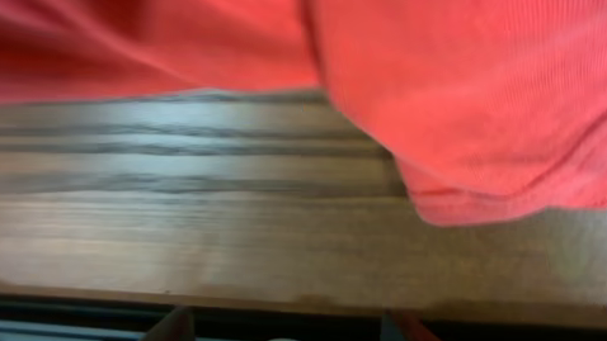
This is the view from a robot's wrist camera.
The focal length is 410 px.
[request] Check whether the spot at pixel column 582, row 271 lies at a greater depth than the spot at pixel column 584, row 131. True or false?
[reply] True.
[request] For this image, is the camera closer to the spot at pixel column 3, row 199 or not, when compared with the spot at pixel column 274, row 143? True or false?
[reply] False.
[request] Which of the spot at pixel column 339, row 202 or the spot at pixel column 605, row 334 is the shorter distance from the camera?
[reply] spot at pixel column 339, row 202
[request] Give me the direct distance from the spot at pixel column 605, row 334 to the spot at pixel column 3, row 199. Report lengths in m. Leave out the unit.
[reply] 0.302
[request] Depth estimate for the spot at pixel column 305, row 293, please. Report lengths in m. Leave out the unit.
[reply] 0.211
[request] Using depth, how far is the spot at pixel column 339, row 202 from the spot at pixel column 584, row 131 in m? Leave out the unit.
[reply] 0.087
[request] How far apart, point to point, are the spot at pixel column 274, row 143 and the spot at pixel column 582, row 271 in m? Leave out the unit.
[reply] 0.144
